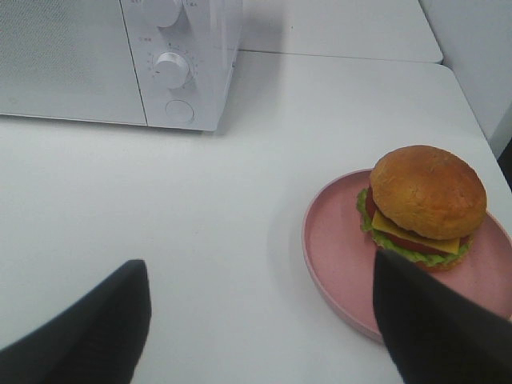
The side of the gripper that the burger @ (426,202) is on is the right.
Measured sideways from the fingers, the position of the salmon-pink plate @ (340,256) is 8.7 centimetres right.
Measured along the approach axis, the fingertips are short of the salmon-pink plate @ (340,256) by 25.9 centimetres.
Along the tool axis, the burger @ (426,202) sits beyond the tool tip by 22.6 centimetres.
